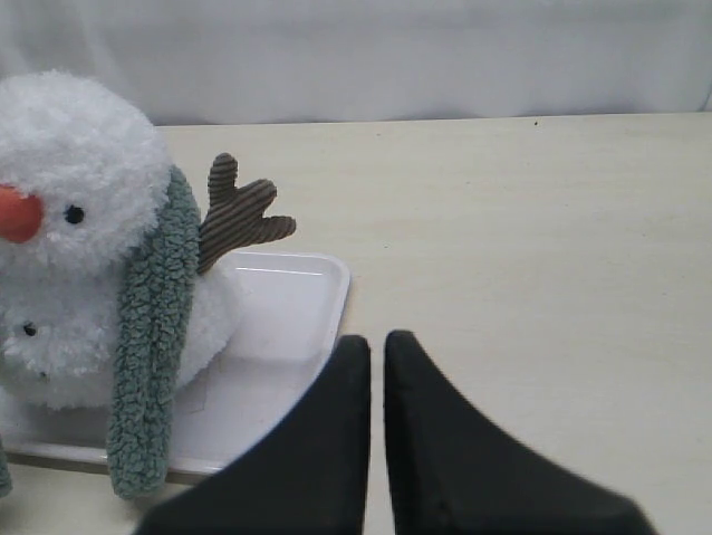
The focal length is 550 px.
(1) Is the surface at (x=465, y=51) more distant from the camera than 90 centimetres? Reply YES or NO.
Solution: NO
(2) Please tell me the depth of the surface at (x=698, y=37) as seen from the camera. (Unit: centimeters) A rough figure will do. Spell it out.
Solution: sixty-one centimetres
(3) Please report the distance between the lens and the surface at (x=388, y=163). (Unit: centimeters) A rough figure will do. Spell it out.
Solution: sixty centimetres
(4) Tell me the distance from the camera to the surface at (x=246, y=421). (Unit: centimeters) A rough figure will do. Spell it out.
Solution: thirty-three centimetres
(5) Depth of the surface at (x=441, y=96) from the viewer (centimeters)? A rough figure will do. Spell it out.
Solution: sixty-eight centimetres
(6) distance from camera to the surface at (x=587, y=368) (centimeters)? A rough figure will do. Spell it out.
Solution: thirty-six centimetres
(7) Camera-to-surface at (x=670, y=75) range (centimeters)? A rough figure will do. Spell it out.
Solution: sixty-four centimetres
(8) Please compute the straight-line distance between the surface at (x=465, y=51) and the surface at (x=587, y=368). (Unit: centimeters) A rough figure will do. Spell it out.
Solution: forty-three centimetres
